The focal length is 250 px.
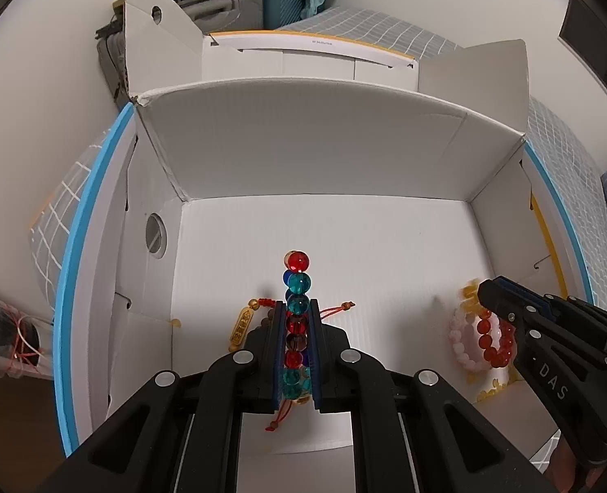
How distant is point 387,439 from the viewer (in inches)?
1.67

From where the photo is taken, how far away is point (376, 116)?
154 mm

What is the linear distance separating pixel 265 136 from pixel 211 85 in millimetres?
55

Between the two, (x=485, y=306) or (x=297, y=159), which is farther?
(x=297, y=159)

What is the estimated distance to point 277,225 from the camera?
217 millimetres

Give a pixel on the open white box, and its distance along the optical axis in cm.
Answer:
(296, 154), 18.4 cm

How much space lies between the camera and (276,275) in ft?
0.650

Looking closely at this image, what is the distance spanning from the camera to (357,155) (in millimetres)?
190

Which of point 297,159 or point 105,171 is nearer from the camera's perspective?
point 105,171

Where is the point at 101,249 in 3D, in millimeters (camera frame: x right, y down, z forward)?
(-95, 1, 90)

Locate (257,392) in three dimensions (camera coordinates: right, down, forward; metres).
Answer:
(-0.013, 0.042, 0.063)

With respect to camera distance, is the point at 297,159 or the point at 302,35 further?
the point at 302,35

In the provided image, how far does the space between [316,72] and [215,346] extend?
367 mm

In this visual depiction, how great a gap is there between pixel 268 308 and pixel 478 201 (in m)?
0.265

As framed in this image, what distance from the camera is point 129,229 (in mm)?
123

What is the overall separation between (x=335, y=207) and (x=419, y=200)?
0.098 m

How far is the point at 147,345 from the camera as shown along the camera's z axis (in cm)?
13.0

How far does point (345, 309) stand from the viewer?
0.191 m
